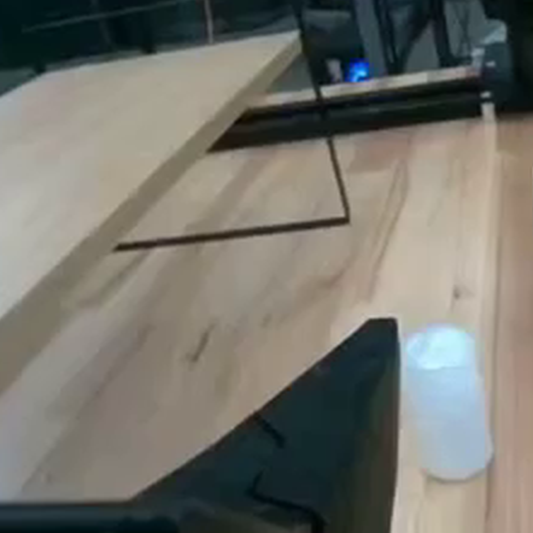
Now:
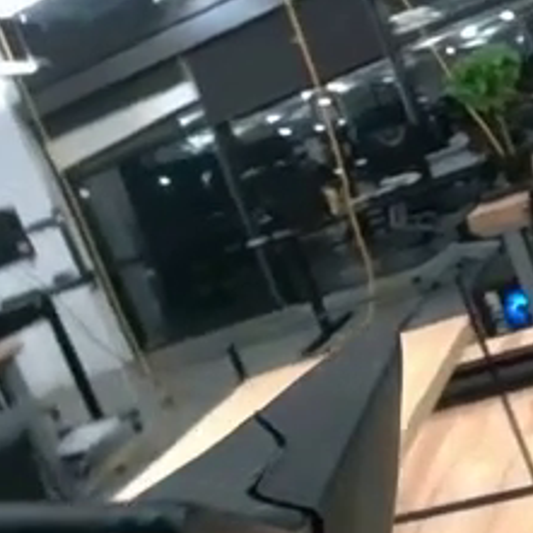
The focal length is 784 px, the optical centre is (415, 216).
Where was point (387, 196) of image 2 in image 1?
out of view
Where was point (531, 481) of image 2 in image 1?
[342, 213]
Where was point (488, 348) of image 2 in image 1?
[321, 92]
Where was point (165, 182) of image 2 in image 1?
out of view
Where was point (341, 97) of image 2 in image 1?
out of view
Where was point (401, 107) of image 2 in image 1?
out of view
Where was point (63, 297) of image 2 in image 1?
out of view
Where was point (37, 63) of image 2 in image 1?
out of view
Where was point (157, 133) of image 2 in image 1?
out of view
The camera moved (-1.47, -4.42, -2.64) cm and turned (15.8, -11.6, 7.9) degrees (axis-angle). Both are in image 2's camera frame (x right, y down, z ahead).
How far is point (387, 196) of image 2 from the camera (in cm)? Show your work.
In image 1: out of view, so can't triangulate
Estimated depth ≈ 447.3 cm
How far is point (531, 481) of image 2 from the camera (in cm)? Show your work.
In image 1: (342, 213)
Lens distortion: small
Without the rotation = (342, 213) rotated by (-15.8, 11.6, -7.9) degrees = (518, 434)
Shift in y = 434 - 481 = -47 px
Pixels from centre = 434 - 216 = 218 px
Depth = (focal length × move down - pixels from centre × move ahead) / shift = (784 × (-4.42) - 218 × (-2.64)) / (-47) = (-3465.28 - (-575.52)) / (-47) = -2889.76 / (-47) = 61.5 cm
